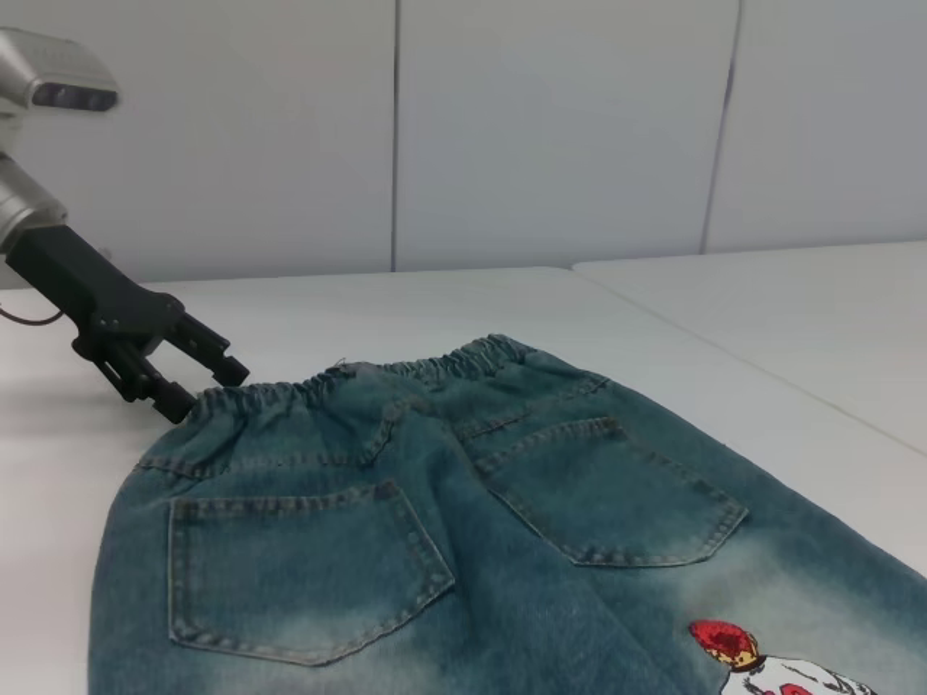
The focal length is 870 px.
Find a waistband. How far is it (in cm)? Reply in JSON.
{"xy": [481, 358], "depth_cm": 64.9}
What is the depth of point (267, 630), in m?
0.38
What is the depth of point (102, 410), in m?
0.58
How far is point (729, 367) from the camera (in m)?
0.72
